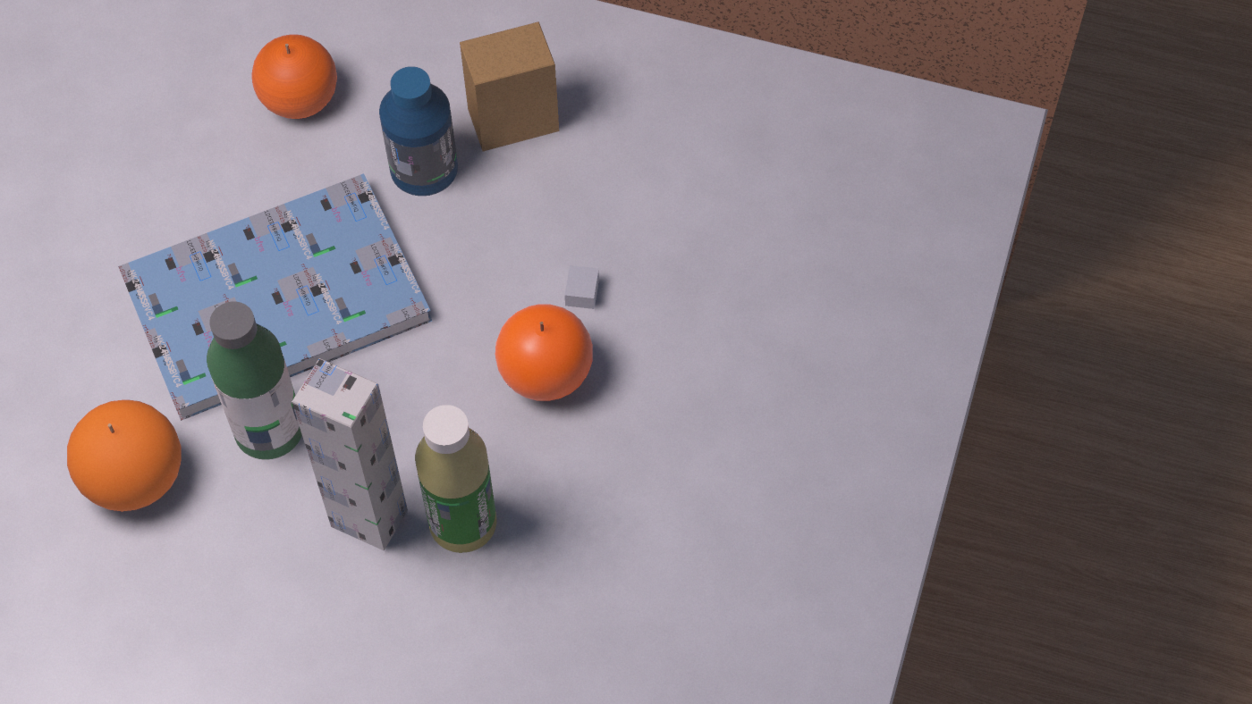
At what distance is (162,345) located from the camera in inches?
61.63

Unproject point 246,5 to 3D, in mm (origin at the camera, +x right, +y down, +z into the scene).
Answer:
(-318, -290, 1745)

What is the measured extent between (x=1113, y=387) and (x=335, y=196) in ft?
3.266

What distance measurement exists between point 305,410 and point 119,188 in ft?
1.331

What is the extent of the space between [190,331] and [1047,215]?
1142 mm

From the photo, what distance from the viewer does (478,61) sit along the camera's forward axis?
1.602 meters

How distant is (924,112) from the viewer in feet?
5.532

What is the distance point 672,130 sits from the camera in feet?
5.508

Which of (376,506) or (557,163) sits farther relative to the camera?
(557,163)

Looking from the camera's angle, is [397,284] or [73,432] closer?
[73,432]

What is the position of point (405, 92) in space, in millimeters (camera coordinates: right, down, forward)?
(-165, -194, 1560)

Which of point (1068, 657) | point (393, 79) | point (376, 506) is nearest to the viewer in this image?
point (376, 506)

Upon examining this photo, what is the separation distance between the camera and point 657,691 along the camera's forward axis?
4.745ft

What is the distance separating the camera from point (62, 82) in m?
1.707

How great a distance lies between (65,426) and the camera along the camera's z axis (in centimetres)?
155.1

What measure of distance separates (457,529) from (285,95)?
402 millimetres

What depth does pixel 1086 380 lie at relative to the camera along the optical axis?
7.422ft
